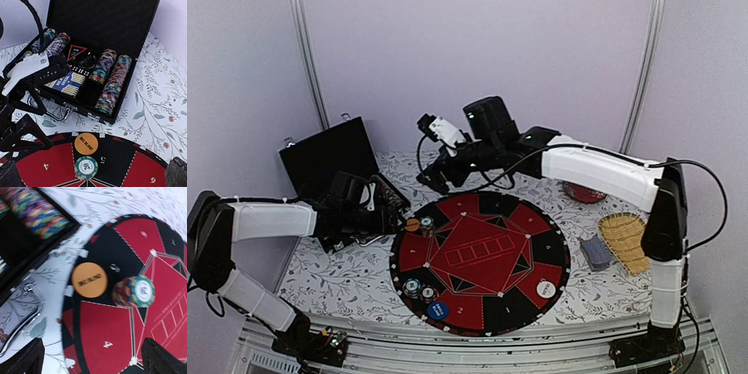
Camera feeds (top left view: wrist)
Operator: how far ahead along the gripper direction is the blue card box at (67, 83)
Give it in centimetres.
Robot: 30.5 cm
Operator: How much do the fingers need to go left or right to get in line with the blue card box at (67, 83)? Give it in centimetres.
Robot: 5.4 cm left
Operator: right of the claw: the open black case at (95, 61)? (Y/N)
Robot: Y
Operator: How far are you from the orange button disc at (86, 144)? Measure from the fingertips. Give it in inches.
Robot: 10.5 in
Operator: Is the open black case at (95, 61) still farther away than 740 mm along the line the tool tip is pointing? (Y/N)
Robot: N
